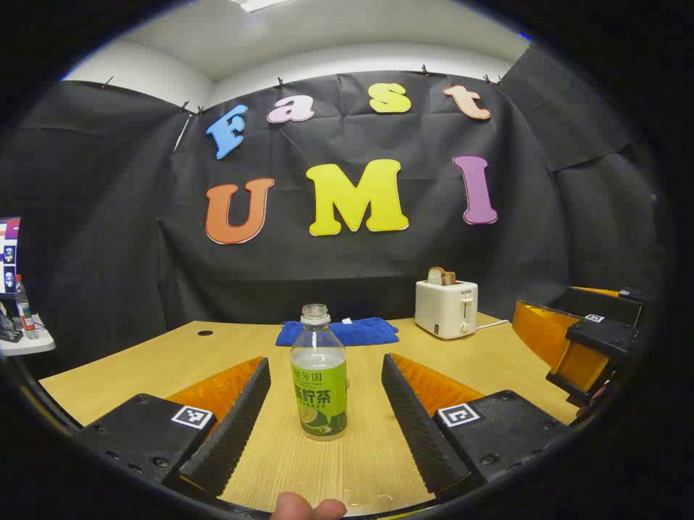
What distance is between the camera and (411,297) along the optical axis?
773 millimetres

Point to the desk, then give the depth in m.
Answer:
(165, 361), 0.355 m

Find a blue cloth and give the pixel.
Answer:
(338, 331)

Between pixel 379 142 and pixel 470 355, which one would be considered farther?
pixel 379 142

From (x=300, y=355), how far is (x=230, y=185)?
2.799 ft

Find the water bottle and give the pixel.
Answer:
[319, 376]

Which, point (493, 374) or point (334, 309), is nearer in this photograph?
point (493, 374)

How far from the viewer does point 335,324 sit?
2.215 feet

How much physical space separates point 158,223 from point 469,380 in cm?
121.3

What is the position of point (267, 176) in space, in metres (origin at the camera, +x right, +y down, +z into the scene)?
(-0.298, -0.370, 0.802)

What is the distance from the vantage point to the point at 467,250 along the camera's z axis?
786 mm

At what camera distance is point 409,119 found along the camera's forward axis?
2.589ft

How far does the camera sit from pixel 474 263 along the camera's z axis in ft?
2.596

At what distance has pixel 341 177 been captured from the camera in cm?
78.5

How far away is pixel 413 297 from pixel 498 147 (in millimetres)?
839

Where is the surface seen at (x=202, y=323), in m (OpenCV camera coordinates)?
(-0.522, 0.263, 0.696)

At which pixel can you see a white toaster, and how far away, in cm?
(447, 308), 53.6 cm

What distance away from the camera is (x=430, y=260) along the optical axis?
77.1 cm

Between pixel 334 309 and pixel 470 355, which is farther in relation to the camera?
pixel 334 309

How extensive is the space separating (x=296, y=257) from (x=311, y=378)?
0.609m

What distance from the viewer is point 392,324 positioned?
2.343ft
